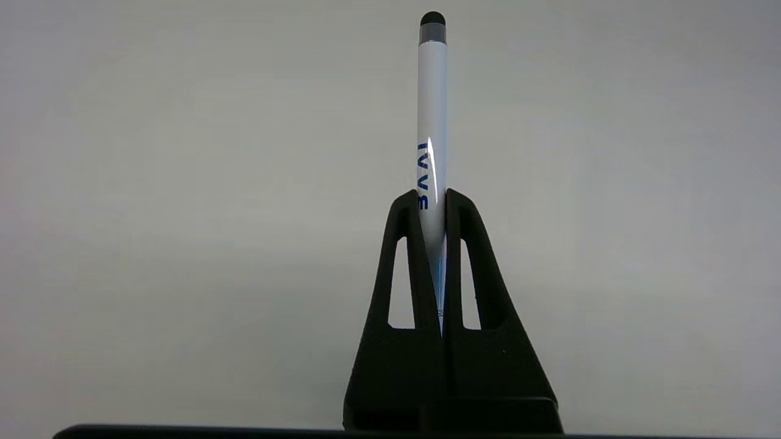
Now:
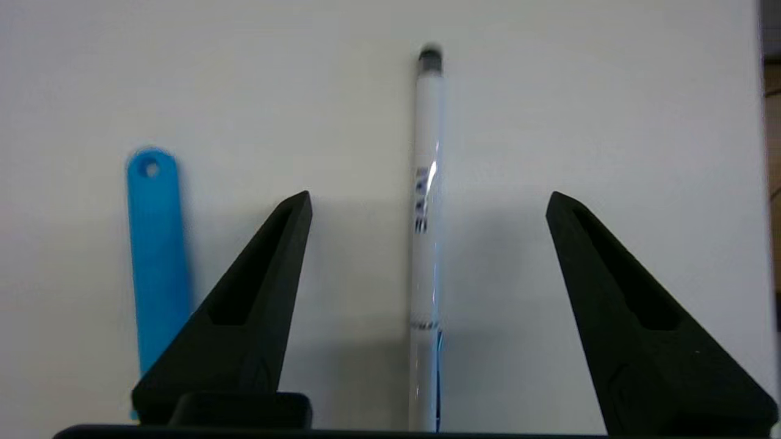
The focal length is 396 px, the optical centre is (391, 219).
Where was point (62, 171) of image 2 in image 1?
out of view
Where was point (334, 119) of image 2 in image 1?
out of view
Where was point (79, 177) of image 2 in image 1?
out of view
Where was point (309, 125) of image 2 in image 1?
out of view
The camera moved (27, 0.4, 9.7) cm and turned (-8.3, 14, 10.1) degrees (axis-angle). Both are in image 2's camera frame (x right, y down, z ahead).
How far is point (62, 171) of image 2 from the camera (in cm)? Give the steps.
Same point in image 1: out of view, so can't triangulate
Estimated depth ≈ 14.3 cm
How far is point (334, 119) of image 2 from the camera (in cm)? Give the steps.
Same point in image 1: out of view, so can't triangulate
Estimated depth ≈ 15.6 cm
